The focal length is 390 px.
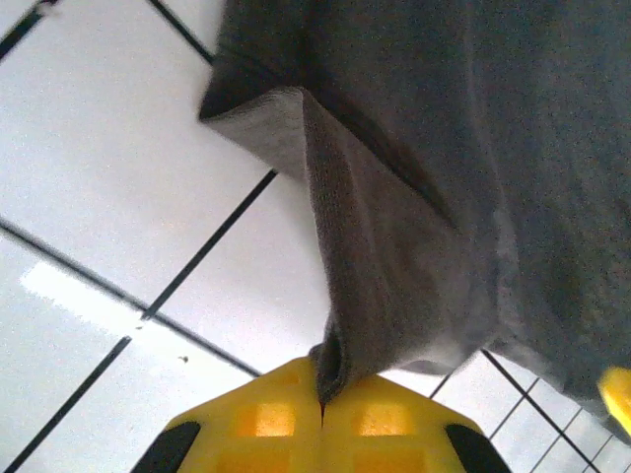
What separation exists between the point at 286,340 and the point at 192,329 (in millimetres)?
51

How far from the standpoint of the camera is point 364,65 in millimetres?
182

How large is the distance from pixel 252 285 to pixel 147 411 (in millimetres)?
81

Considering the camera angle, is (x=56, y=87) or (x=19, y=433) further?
(x=19, y=433)

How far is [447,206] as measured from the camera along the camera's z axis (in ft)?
0.741

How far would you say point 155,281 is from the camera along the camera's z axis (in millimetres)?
173

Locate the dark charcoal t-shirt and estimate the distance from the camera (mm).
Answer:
[473,148], 224 mm

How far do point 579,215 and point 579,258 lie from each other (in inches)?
1.24

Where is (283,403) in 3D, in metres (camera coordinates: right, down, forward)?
(-0.006, 0.030, 0.071)

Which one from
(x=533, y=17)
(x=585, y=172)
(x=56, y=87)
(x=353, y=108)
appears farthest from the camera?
(x=585, y=172)

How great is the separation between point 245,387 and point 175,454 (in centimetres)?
2.2

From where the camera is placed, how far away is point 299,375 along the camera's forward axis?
82 millimetres

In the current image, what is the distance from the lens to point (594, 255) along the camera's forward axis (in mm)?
281

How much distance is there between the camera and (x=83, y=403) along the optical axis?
6.91 inches

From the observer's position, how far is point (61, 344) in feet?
0.538

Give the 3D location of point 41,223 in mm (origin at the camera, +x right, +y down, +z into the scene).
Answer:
(-104, -6, 148)

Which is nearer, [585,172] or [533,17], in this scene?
[533,17]

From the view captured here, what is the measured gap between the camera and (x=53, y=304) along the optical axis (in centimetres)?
15.8
